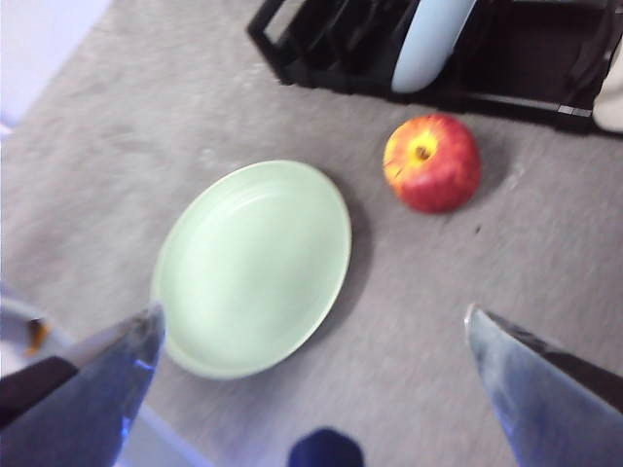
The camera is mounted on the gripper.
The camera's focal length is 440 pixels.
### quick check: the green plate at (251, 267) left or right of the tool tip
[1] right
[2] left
2

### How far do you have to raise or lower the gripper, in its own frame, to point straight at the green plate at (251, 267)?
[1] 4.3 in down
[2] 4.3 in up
1

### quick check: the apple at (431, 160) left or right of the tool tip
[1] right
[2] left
1

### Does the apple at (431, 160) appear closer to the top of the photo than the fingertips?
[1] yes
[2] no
1

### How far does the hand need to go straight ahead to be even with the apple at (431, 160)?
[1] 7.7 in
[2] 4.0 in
1

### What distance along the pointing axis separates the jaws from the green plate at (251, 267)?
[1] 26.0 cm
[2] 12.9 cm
1

